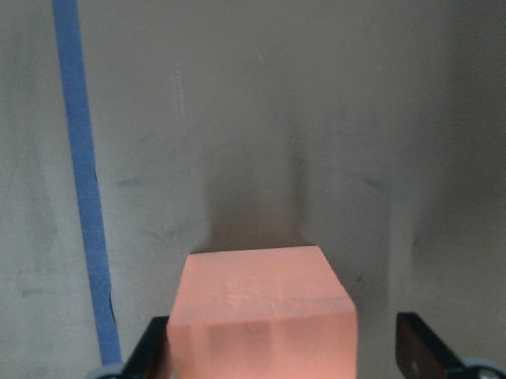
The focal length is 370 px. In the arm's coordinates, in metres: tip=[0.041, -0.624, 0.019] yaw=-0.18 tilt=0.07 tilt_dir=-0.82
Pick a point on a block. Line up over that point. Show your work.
Block: at (265, 316)
Where the gripper would land: (276, 301)
Offset right in the image ≈ -0.010 m
Offset up in the image ≈ 0.024 m (measured in the arm's xy plane; from this camera angle, the point appears below the landing spot)
Image right, in the arm's axes = (cos(yaw), sin(yaw)) = (cos(-0.18), sin(-0.18)) = (0.984, -0.179)
Image up, in the arm's axes = (-sin(yaw), cos(yaw)) = (0.179, 0.984)
Move = offset right * image right + offset up * image up = -0.010 * (0.984, -0.179) + 0.024 * (0.179, 0.984) = (-0.006, 0.025) m
New position = tip + move = (0.041, -0.624) + (-0.006, 0.025) = (0.035, -0.599) m
Distance to move = sqrt((-0.006)^2 + 0.025^2) = 0.026 m
Already lined up (within 0.02 m)? 0.026 >= 0.02, so no
